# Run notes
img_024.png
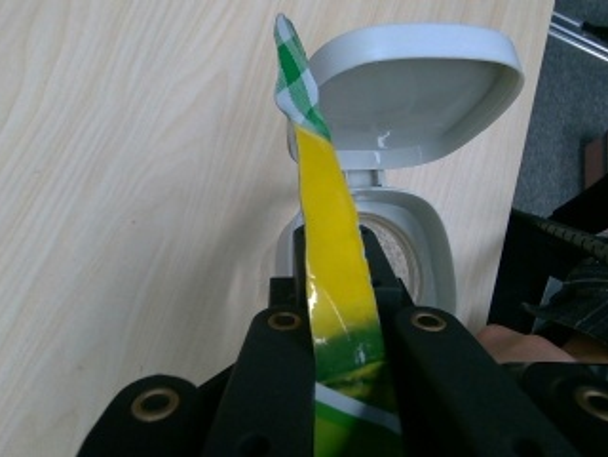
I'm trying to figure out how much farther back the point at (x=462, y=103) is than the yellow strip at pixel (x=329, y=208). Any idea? 6.8 centimetres
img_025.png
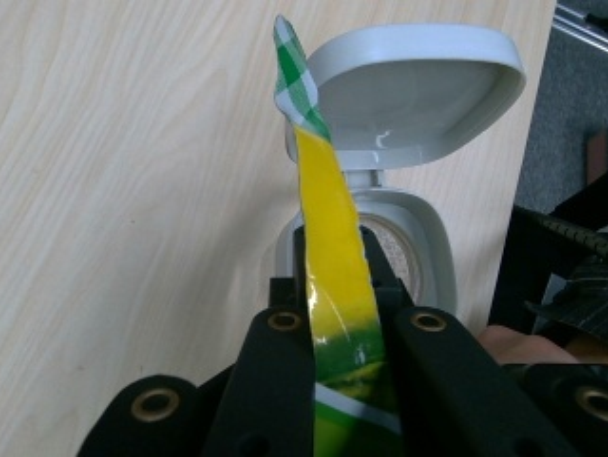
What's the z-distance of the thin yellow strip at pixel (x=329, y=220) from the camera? 8.3 centimetres
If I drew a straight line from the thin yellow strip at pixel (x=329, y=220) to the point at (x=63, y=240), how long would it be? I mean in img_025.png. 23.0 centimetres
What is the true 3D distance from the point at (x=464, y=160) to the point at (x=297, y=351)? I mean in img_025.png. 28.8 centimetres
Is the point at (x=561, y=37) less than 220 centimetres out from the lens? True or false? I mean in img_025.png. true
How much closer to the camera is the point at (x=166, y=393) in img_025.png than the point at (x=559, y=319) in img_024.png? 19.9 centimetres
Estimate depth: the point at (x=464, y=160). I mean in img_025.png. 31.7 centimetres
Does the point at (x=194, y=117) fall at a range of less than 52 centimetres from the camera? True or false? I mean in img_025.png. true
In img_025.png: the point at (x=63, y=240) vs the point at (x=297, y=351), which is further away the point at (x=63, y=240)
